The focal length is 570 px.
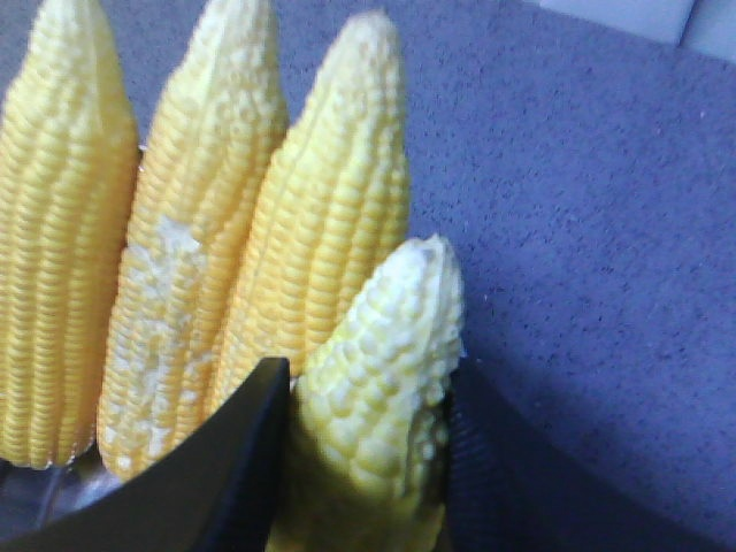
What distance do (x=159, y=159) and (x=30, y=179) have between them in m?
0.038

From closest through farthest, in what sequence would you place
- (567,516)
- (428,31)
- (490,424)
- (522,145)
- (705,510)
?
(567,516) < (490,424) < (705,510) < (522,145) < (428,31)

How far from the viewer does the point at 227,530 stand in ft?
0.219

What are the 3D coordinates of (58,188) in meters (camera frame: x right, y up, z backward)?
(-0.091, 0.020, -0.168)

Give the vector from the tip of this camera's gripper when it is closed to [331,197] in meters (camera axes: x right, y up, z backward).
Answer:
(-0.008, 0.045, -0.019)

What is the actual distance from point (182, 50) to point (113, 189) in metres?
0.324

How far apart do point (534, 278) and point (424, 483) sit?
9.03 inches

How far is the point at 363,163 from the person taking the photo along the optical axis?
0.446 feet

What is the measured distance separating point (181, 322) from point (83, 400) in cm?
6.8

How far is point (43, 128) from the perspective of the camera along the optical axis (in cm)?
16.1

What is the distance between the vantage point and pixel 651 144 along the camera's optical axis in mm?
351

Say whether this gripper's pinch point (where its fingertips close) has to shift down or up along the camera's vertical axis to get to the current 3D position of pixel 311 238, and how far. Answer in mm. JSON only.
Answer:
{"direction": "up", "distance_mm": 35}

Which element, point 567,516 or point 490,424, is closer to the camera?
point 567,516

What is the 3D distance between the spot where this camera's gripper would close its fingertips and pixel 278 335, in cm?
4.1

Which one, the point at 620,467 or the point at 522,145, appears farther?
the point at 522,145

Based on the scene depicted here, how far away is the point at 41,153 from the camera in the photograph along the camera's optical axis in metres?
0.163

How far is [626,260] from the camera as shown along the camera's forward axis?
314mm

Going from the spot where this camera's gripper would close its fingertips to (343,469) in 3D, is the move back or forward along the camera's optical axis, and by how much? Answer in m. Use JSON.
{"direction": "back", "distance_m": 0.019}

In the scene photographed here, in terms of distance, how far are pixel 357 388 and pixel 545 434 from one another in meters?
0.205

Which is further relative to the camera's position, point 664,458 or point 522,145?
point 522,145

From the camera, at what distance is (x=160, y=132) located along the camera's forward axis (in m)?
0.165

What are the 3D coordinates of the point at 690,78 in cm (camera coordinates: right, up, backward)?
(21.4, 11.8, -37.3)

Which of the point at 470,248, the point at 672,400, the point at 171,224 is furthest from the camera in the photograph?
the point at 470,248

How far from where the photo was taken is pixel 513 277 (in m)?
0.318

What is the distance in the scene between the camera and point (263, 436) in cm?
8.9

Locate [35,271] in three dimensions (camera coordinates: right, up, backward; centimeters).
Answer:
(-10.5, -0.5, -18.1)
